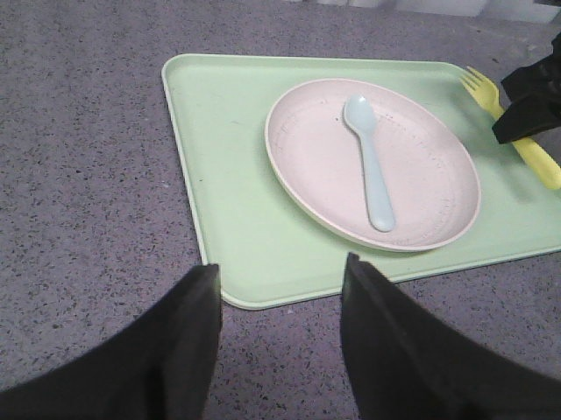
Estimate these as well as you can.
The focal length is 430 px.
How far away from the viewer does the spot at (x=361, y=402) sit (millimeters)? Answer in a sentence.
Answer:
The camera sees the spot at (x=361, y=402) at a depth of 99 mm.
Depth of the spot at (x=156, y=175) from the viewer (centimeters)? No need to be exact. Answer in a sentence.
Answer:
The spot at (x=156, y=175) has a depth from the camera of 34 cm.
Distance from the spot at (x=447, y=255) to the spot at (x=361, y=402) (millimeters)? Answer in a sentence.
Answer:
The estimated distance from the spot at (x=447, y=255) to the spot at (x=361, y=402) is 290 mm.
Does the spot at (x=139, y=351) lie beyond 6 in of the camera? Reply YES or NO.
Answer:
NO
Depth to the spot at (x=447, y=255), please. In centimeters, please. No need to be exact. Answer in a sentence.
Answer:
The camera is separated from the spot at (x=447, y=255) by 36 cm.
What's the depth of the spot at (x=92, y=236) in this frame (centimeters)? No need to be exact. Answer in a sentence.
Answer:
The spot at (x=92, y=236) lies at roughly 30 cm from the camera.
